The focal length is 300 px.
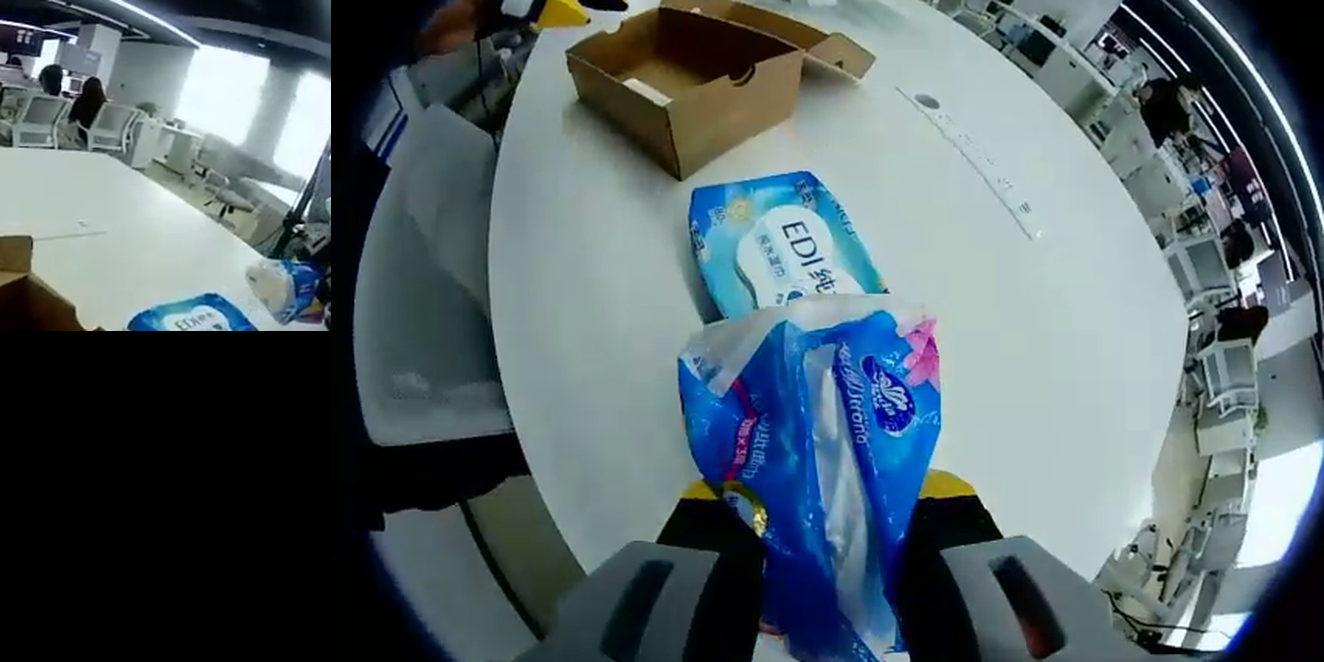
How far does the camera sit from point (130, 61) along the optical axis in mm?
5909

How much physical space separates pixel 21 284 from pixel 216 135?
4606mm

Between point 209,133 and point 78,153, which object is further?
point 209,133

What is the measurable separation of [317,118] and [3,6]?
568.0 centimetres

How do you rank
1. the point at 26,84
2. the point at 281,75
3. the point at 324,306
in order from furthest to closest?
the point at 281,75 > the point at 26,84 > the point at 324,306

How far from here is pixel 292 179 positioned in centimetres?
404.2

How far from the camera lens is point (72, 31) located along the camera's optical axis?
5.865 m

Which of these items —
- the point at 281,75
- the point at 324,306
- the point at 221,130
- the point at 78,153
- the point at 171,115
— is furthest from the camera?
the point at 171,115

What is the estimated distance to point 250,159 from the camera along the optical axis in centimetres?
437.7

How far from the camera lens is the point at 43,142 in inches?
100.34

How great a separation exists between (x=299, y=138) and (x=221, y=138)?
4.000 ft

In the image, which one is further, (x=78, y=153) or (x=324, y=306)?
(x=78, y=153)

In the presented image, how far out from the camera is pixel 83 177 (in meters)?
0.876

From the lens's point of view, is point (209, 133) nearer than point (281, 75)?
No

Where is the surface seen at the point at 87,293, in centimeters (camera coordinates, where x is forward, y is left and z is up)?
(38.4, 10.8, -18.0)

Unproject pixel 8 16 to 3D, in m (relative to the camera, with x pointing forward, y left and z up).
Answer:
(5.073, 2.837, 3.349)

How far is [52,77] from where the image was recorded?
89.24 inches

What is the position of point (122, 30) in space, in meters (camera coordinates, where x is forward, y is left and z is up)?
(5.690, 0.663, 2.810)

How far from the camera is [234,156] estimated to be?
176.44 inches

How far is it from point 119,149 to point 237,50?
116.23 inches

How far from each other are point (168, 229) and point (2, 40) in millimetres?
2855

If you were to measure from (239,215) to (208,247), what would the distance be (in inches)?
104.36

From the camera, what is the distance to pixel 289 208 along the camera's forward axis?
1990mm
